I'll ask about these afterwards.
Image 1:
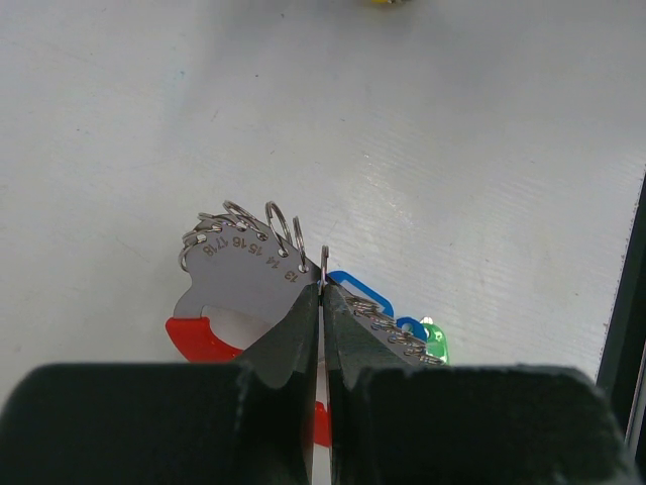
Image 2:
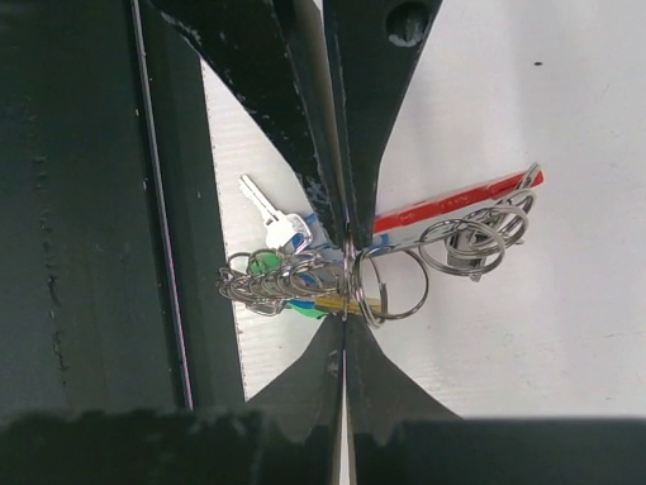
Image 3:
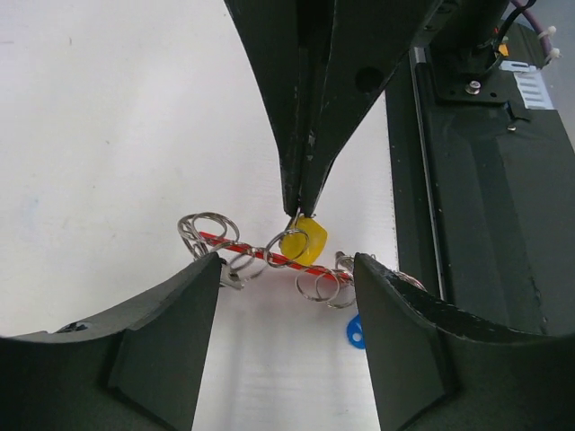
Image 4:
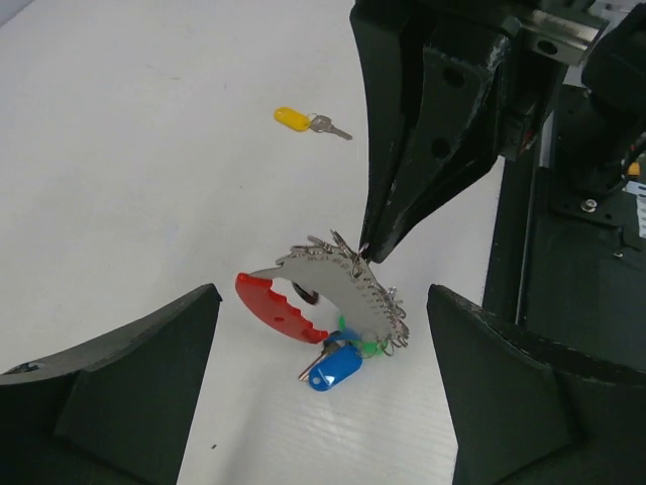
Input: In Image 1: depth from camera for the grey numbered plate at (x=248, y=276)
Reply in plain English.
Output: Roughly 6.5 inches.
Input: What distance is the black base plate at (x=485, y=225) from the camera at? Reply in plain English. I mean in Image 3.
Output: The camera is 11.1 inches from the black base plate at (x=485, y=225).
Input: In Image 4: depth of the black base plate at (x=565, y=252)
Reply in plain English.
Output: Close to 14.9 inches.
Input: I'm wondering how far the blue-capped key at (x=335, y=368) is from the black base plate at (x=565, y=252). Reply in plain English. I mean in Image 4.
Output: Approximately 9.8 inches.
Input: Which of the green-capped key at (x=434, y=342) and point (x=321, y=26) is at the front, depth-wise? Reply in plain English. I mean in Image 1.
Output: Should be the green-capped key at (x=434, y=342).
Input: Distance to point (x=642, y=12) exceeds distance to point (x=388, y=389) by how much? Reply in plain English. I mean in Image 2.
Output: Point (x=642, y=12) is 6.5 inches farther back.
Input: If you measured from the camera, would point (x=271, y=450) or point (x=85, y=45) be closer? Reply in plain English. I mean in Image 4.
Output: Closer: point (x=271, y=450)
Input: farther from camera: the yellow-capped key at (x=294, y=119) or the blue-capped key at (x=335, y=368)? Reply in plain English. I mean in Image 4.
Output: The yellow-capped key sits farther back.
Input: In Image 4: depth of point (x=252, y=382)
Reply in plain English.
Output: The camera is 12.6 inches from point (x=252, y=382).
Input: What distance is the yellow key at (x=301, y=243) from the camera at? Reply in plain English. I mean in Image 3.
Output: About 6.5 inches.
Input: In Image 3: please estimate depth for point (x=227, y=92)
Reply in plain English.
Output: About 13.8 inches from the camera.
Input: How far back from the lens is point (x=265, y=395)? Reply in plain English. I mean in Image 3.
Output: Roughly 8.9 inches.
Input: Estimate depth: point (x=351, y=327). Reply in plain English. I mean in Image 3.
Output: It's 9.7 inches away.
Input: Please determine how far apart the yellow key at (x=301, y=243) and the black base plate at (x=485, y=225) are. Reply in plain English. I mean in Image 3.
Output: Around 7.6 inches.
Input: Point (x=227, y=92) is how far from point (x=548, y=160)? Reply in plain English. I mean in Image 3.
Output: I'd say 12.0 inches.
